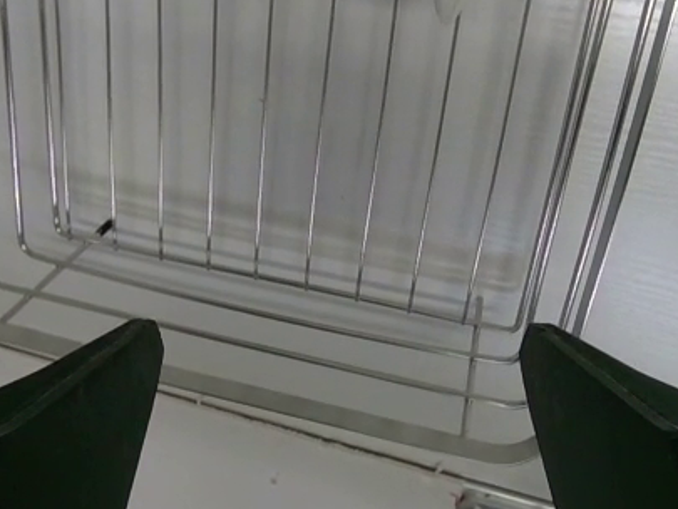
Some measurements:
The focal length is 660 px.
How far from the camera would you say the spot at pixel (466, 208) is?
35.1 centimetres
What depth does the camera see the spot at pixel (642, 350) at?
35.7 centimetres
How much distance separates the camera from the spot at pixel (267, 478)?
45.6 centimetres
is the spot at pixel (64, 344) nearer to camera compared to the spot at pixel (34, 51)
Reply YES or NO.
YES
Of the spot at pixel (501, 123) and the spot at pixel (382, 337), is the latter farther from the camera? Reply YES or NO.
YES
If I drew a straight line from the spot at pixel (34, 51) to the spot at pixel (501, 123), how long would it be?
27.2 centimetres
